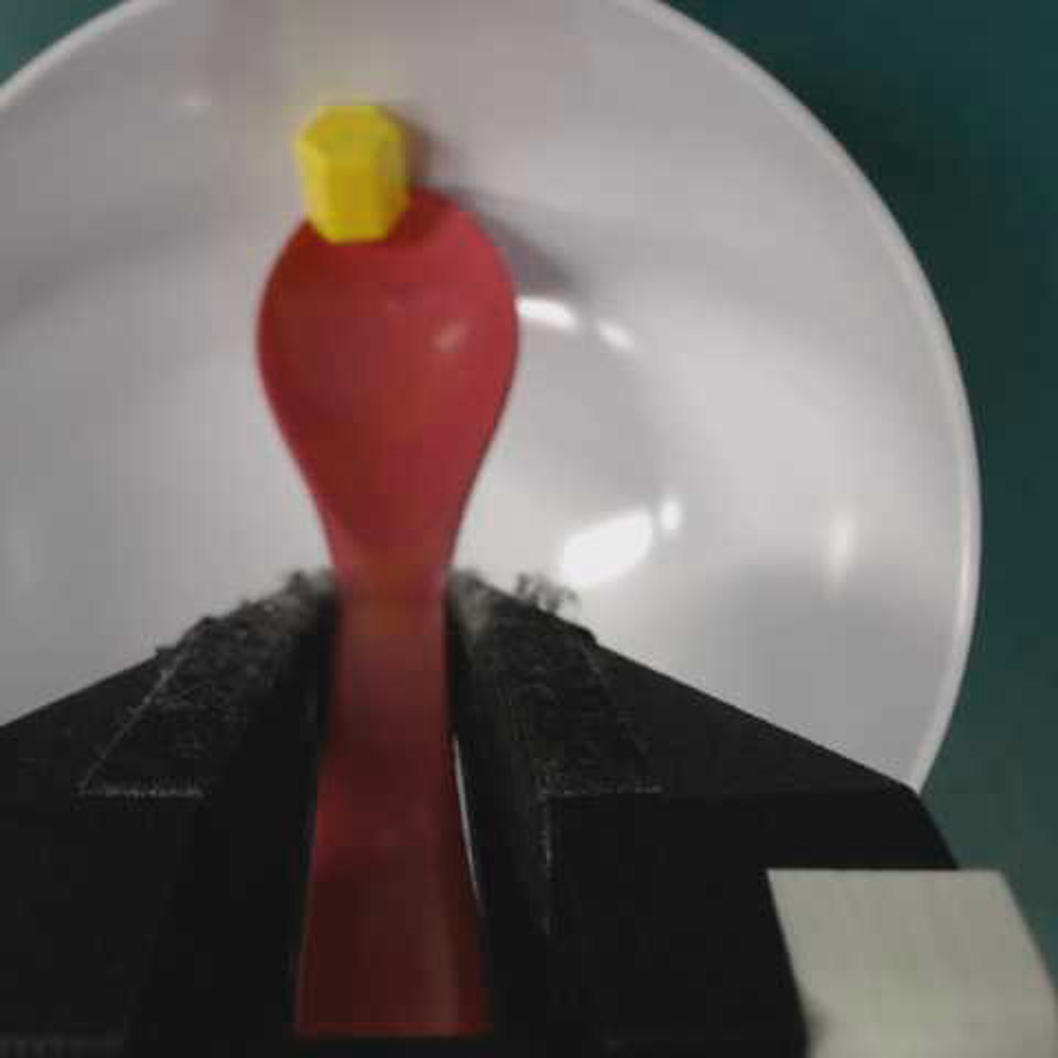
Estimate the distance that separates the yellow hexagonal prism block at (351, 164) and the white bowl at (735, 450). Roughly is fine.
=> 8 centimeters
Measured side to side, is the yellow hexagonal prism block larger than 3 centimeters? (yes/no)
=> no
